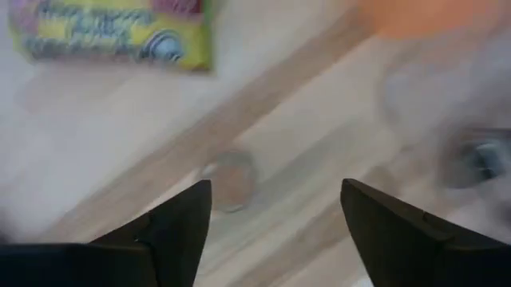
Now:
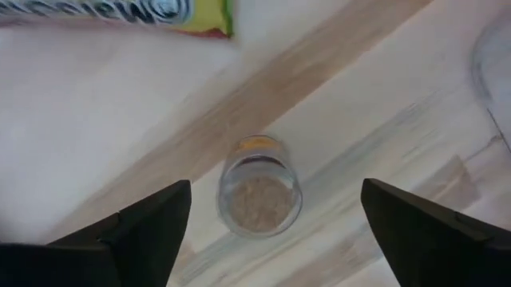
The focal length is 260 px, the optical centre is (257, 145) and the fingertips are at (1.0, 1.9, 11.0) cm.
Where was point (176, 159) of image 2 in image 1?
[163, 165]
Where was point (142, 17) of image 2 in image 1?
[149, 57]
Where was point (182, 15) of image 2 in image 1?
[177, 56]
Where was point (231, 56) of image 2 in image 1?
[209, 86]
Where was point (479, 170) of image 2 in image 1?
[398, 173]
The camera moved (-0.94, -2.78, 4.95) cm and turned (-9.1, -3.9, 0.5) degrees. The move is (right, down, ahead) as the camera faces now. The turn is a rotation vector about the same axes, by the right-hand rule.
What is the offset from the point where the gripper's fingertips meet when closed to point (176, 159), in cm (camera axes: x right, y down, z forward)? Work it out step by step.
Same point in image 1: (163, 165)
Lens distortion: small
Without the rotation = (163, 165) rotated by (9.1, 3.9, -0.5) degrees = (183, 124)
Shift in y = 124 - 159 = -35 px
Pixels from centre = 124 - 145 = -21 px
Depth = (focal length * move down - pixels from centre * move ahead) / shift = (260 * (-2.78) - (-21) * 4.95) / (-35) = (-722.8 - (-103.95)) / (-35) = -618.85 / (-35) = 17.7 cm
Right of the camera = (x - centre x) * depth / focal length = (176 - 257) * 17.7 / 260 = -5.5 cm
Down from the camera = (y - centre y) * depth / focal length = (159 - 145) * 17.7 / 260 = 1.0 cm
From the fingertips = (right, down, depth) - fingertips = (-5.5, 1.0, 17.7) - (1.0, 1.9, 11.0) = (-6.5, -0.9, 6.7) cm
If I closed now, would that point be between the fingertips? no
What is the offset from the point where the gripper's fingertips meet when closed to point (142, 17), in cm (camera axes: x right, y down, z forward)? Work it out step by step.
Same point in image 1: (149, 57)
Lens distortion: small
Without the rotation = (149, 57) rotated by (9.1, 3.9, -0.5) degrees = (162, 12)
Shift in x = 162 - 142 = 20 px
Pixels from centre = 162 - 257 = -95 px
Depth = (focal length * move right - pixels from centre * move ahead) / shift = (260 * (-0.94) - (-95) * 4.95) / 20 = (-244.4 - (-470.25)) / 20 = 225.85 / 20 = 11.3 cm
Right of the camera = (x - centre x) * depth / focal length = (142 - 257) * 11.3 / 260 = -5.0 cm
Down from the camera = (y - centre y) * depth / focal length = (17 - 145) * 11.3 / 260 = -5.6 cm
From the fingertips = (right, down, depth) - fingertips = (-5.0, -5.6, 11.3) - (1.0, 1.9, 11.0) = (-6.0, -7.5, 0.3) cm
If I closed now, would that point be between the fingertips? no
